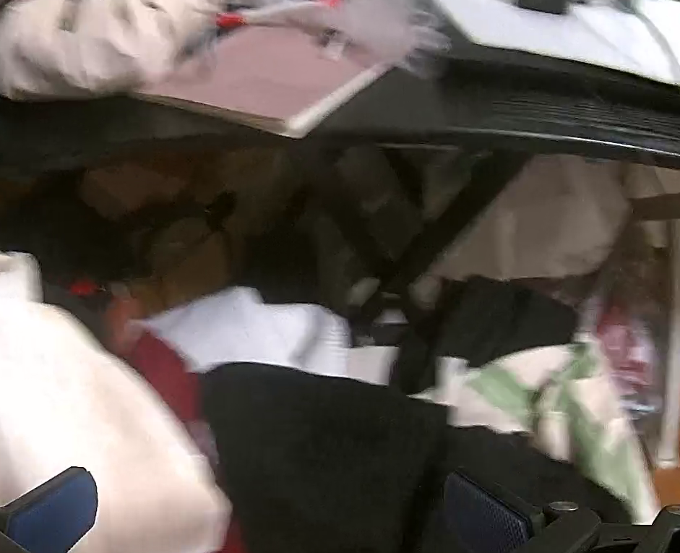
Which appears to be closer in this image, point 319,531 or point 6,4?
point 319,531

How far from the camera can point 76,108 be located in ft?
1.225

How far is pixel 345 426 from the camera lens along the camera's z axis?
0.289m

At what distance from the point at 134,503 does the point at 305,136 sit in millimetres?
238

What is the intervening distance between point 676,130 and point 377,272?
0.321m

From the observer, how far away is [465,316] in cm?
44.0

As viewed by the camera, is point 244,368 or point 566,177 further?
point 566,177

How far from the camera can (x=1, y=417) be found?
0.708 ft

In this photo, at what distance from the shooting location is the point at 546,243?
73.4 cm

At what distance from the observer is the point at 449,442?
0.284m

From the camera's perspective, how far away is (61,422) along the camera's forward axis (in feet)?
0.754

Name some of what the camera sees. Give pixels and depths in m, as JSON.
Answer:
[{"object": "green leaf-print sheet", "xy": [570, 410], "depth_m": 0.378}]

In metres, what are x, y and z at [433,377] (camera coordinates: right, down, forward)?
(0.074, 0.078, 0.415)

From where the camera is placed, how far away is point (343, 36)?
42.6 centimetres

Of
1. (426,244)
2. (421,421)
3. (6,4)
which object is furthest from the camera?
(426,244)

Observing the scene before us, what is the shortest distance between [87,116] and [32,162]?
0.179 ft

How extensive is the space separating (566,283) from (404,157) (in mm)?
315

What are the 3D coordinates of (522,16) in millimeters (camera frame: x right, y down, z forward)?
(159, -224, 407)
